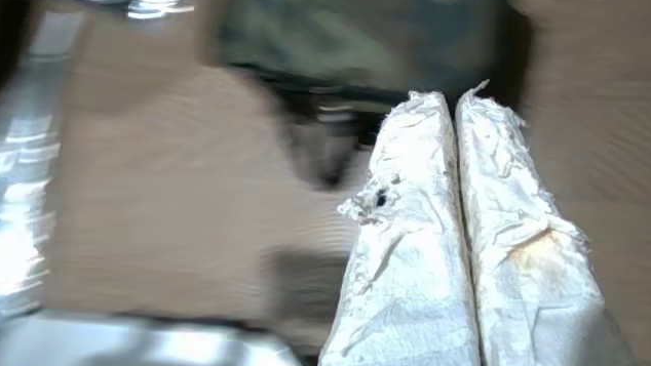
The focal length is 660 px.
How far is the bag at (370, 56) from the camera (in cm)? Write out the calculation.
Actual span ~ 30.0 cm
Opposite edges: (218, 35), (491, 73)
Span in pixels = sqrt((491 - 218)**2 + (73 - 35)**2) = 276 px
Depth = focal length * actual span / span in pixels = 660 * 30.0 / 276 = 71.7 cm
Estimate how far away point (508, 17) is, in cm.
68.9
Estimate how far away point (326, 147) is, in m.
0.856
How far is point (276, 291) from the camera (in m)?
0.820
